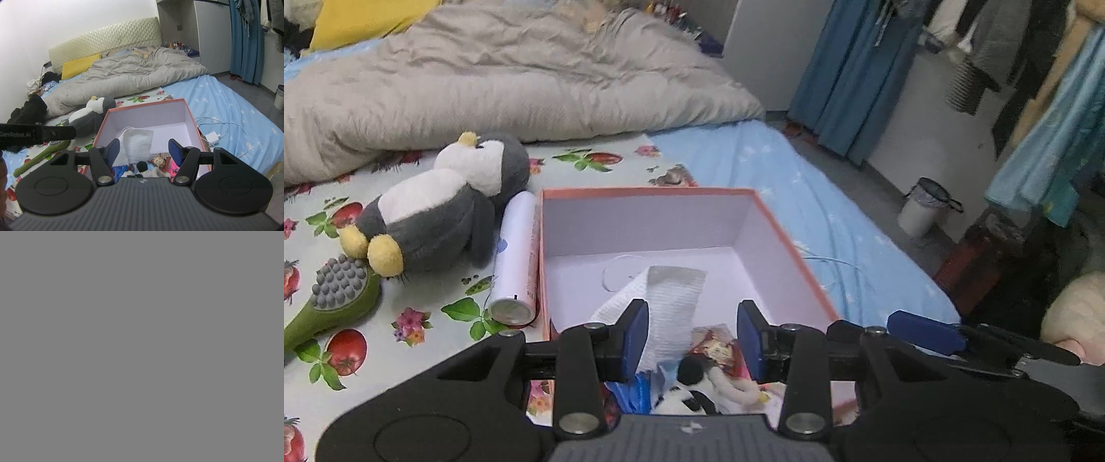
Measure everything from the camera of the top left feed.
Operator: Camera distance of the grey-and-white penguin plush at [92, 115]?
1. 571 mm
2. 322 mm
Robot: 1.
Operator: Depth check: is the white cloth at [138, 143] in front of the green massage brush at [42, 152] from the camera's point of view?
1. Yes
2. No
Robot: 1.
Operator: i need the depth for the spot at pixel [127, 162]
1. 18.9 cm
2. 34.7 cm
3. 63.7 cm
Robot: 2.
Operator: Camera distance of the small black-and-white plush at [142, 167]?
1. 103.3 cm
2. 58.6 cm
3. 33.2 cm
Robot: 3.
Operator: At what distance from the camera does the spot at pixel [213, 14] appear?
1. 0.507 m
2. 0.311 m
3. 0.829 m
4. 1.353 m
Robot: 4.
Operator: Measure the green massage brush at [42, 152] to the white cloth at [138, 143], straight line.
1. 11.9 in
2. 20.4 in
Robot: 2.
